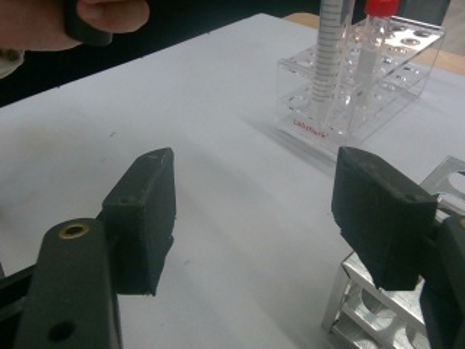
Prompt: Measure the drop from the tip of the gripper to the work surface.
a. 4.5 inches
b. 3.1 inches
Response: a.

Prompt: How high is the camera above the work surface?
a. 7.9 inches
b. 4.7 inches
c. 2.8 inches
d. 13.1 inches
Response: a.

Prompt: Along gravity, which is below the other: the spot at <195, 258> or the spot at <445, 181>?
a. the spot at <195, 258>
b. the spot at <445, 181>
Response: a.

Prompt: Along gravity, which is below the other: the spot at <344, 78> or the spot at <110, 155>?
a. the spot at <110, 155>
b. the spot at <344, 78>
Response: a.

